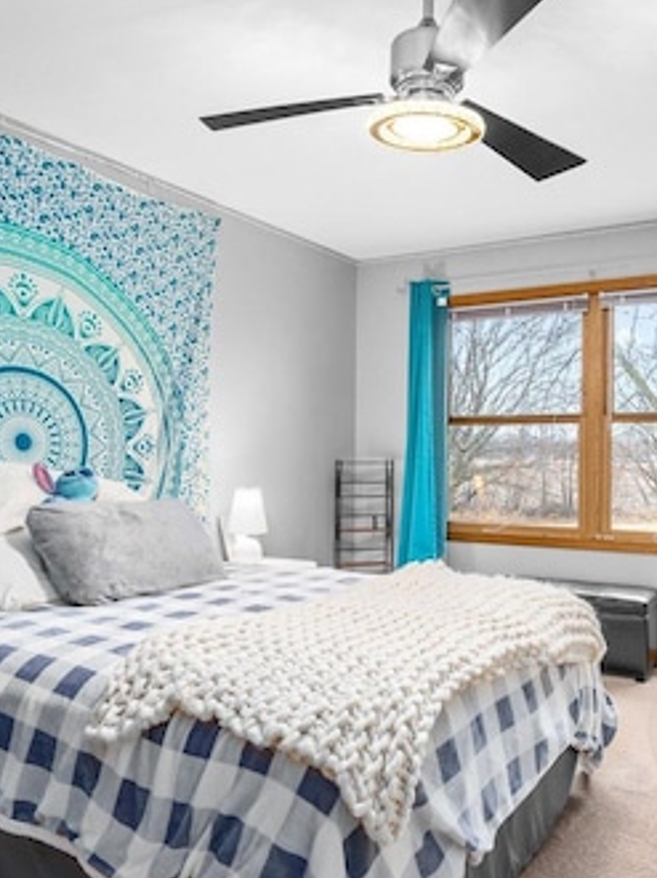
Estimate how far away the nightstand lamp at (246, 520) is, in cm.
402.0
